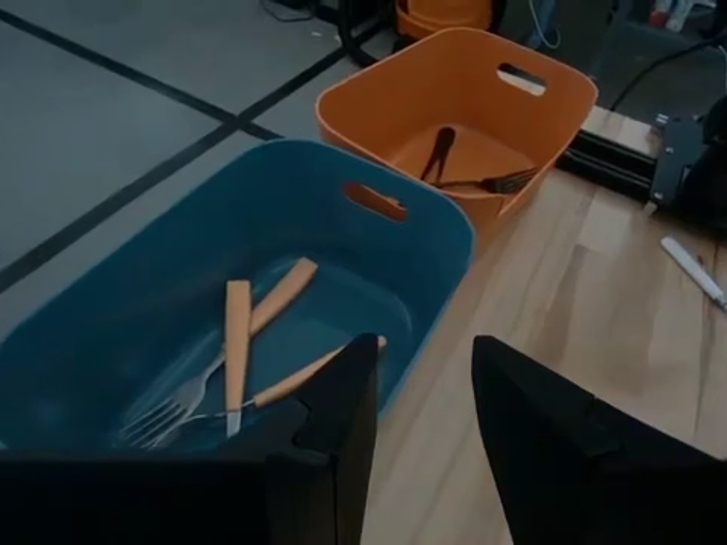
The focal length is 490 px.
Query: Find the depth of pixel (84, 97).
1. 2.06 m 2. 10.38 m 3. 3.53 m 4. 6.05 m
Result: 1. 2.06 m
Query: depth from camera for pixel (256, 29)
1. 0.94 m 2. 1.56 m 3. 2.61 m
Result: 3. 2.61 m
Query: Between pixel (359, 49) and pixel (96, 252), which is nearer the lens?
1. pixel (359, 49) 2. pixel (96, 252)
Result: 2. pixel (96, 252)
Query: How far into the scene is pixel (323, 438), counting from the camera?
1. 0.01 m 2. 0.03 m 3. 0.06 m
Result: 3. 0.06 m
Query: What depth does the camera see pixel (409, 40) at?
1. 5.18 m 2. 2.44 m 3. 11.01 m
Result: 2. 2.44 m
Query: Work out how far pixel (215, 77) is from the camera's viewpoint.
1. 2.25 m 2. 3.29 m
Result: 1. 2.25 m
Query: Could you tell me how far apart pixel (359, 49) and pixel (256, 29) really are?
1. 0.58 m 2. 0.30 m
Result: 1. 0.58 m
